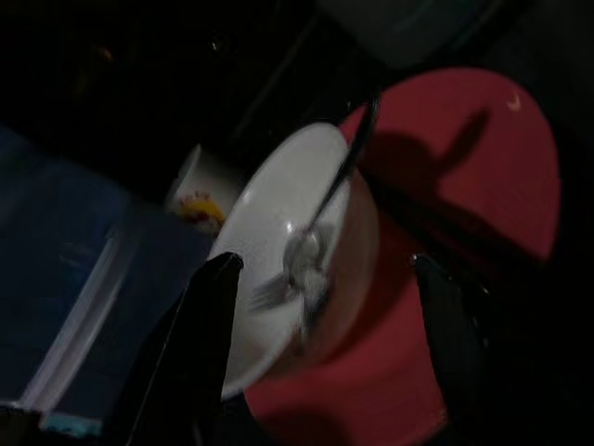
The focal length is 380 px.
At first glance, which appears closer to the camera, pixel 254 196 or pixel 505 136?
pixel 505 136

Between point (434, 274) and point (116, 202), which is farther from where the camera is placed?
point (116, 202)

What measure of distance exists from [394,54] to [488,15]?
0.067m

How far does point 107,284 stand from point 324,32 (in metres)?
0.305

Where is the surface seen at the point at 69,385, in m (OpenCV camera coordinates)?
(-0.190, 0.134, 0.308)

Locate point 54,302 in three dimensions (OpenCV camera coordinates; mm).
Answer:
(-199, 65, 303)

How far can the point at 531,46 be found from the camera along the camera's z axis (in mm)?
219

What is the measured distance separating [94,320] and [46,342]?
45mm

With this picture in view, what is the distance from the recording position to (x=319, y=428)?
0.531 feet

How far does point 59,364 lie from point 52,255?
0.284 feet

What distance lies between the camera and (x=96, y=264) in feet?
1.024

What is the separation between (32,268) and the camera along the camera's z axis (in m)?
0.298

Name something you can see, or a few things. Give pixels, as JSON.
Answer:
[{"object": "fork", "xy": [310, 250]}]

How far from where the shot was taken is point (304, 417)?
17.3 centimetres

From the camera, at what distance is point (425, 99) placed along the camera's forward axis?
0.687 feet

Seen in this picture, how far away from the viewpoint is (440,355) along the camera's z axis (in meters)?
0.085

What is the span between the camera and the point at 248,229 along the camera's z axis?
0.273 m

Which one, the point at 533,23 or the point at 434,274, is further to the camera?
the point at 533,23
